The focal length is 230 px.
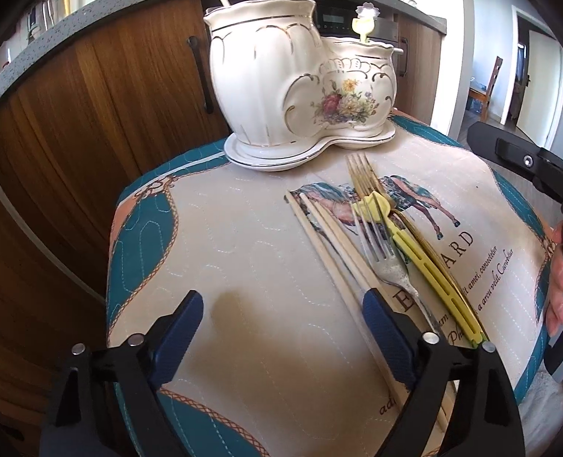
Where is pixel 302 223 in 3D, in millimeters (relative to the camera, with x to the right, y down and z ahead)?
(15, -4, 162)

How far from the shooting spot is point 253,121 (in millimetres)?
155

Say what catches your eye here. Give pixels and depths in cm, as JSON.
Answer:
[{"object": "silver fork", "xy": [391, 265], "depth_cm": 13.1}, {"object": "white ceramic double holder", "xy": [284, 85], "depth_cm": 13.0}, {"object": "yellow plastic utensil", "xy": [424, 258], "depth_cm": 12.2}, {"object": "quilted mat", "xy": [247, 250], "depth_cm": 15.0}, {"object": "gold fork", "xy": [361, 173], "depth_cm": 19.5}]

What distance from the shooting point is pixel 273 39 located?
0.351 feet

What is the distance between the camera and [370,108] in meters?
0.169

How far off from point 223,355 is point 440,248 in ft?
0.519

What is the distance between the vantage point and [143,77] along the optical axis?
0.820ft

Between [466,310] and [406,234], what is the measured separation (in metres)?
0.067

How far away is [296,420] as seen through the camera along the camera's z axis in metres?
0.079

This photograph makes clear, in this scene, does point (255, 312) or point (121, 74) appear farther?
point (121, 74)

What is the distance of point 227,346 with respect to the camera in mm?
108

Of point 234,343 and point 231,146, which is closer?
point 234,343

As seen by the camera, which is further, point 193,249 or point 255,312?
point 193,249

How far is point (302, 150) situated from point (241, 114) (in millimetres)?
62

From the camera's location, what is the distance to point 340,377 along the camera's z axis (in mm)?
92

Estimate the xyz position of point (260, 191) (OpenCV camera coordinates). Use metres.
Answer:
(-0.018, -0.032, 0.189)

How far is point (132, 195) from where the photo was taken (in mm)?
208

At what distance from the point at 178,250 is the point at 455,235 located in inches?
8.34
